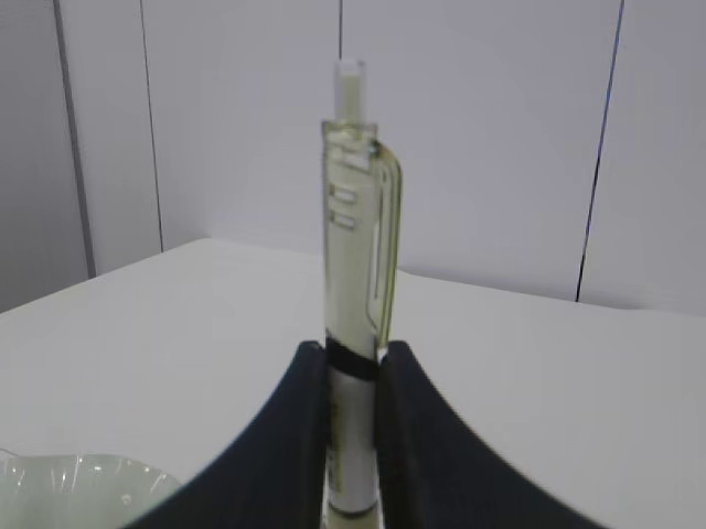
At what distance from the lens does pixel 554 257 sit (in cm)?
83.8

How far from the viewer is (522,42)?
30.66 inches

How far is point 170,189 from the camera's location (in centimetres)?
113.9

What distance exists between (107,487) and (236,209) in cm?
75.1

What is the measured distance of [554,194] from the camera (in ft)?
2.673

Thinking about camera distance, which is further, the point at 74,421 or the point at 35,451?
the point at 74,421

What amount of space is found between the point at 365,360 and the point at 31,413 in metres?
0.540

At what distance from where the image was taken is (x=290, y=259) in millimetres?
987

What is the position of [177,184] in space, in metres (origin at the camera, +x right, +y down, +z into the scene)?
(-0.370, -0.122, 1.129)

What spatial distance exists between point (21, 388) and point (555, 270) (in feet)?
2.365

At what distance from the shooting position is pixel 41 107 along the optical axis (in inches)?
44.36

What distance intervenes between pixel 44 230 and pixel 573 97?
108.2cm

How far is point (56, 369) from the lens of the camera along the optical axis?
60.7 cm

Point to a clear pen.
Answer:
(356, 274)

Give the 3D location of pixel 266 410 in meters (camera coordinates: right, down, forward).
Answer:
(-0.014, 0.027, 0.088)

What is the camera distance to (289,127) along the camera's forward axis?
97.5cm

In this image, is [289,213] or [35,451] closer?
[35,451]

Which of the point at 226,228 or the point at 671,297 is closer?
the point at 671,297
